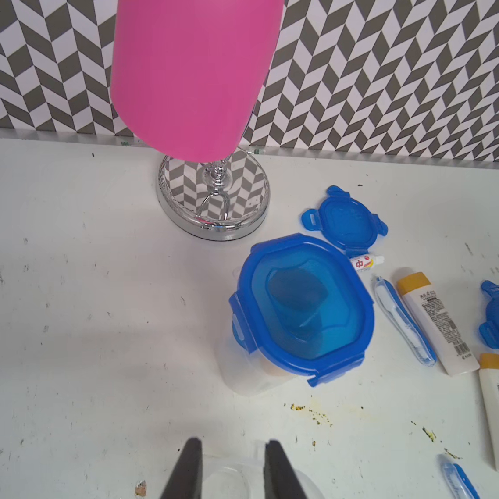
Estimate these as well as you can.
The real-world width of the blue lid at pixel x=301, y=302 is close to 8.4 cm.
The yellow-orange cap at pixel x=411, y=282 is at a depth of 36.8 cm.
